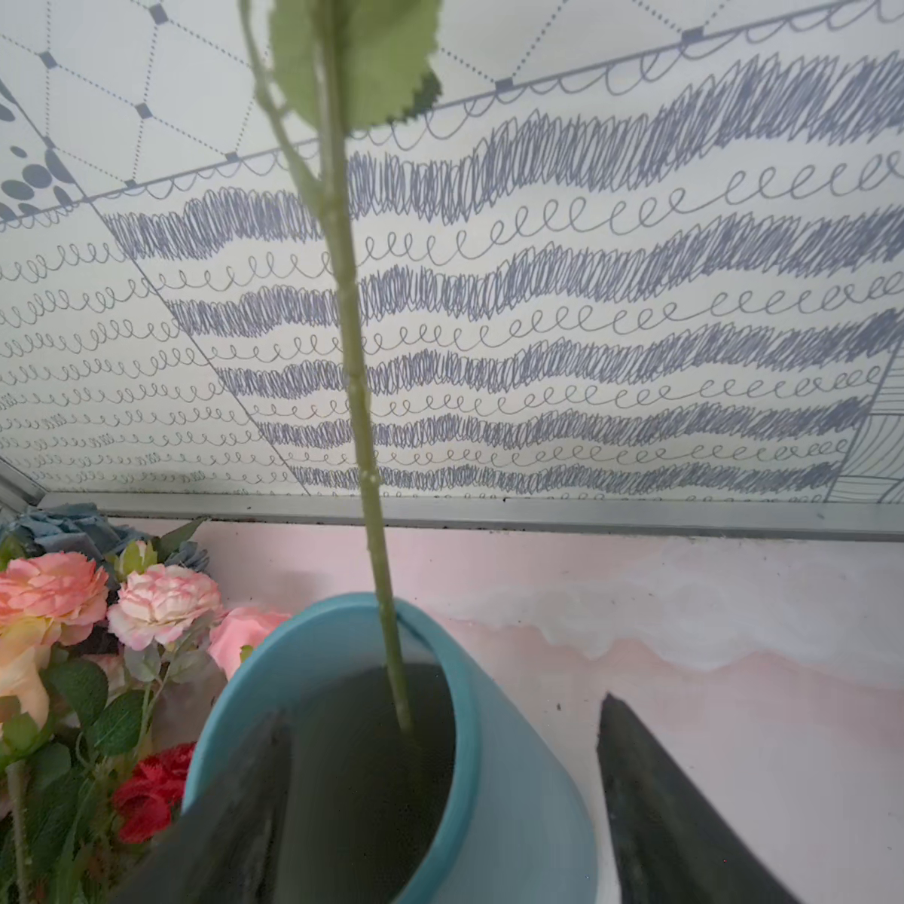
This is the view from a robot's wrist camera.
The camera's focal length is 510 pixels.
Q1. The blue vase vs. the shorter pink rose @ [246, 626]: which is farther from the gripper fingertips? Return JSON.
A1. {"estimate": "shorter pink rose"}

Q2. Tell me: right or left, which way does the red carnation have to move to be centred across the width of the photo? Return JSON.
A2. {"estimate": "right"}

Q3. Against the blue vase, is the red carnation farther from or nearer to the camera? Reply farther or closer. Return JSON.
A3. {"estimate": "farther"}

Q4. Based on this camera view, which vertical direction (up or down) moves the gripper away from the red carnation? Return JSON.
A4. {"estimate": "up"}

